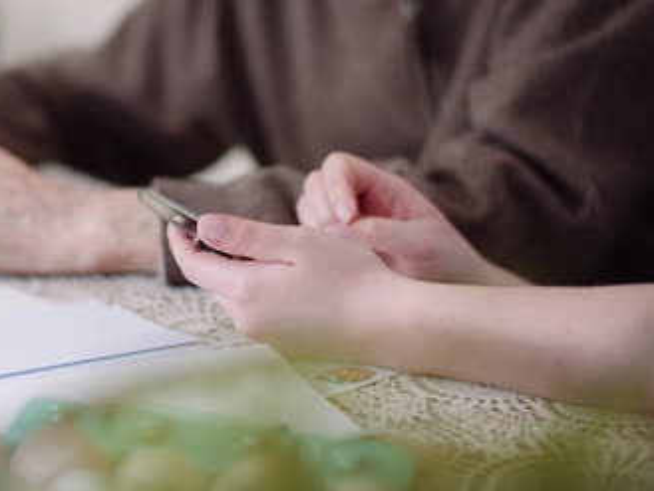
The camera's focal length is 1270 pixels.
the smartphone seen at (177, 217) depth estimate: 885 mm
